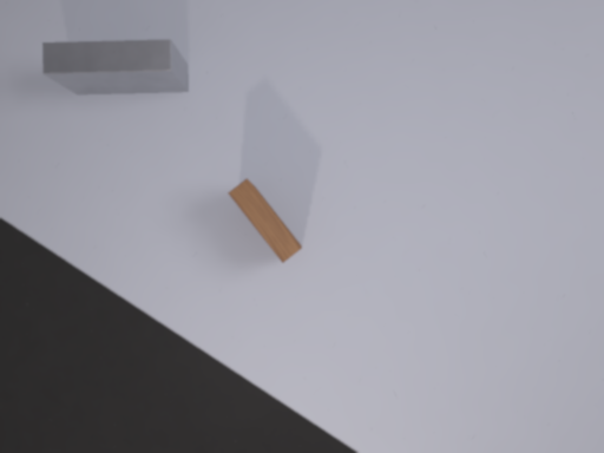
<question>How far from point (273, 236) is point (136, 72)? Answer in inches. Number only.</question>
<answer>9.4</answer>
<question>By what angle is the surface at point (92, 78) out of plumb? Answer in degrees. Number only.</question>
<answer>1</answer>
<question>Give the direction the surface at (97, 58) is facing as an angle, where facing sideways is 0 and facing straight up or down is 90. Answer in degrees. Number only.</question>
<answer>90</answer>
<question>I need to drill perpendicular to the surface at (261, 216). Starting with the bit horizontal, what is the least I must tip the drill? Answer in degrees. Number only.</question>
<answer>90</answer>
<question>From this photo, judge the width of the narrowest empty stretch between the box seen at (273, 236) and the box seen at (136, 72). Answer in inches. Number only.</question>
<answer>5.7</answer>
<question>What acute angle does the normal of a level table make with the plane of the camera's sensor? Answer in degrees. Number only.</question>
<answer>89</answer>
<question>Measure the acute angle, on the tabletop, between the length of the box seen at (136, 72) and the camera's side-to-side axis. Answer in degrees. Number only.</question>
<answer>1</answer>
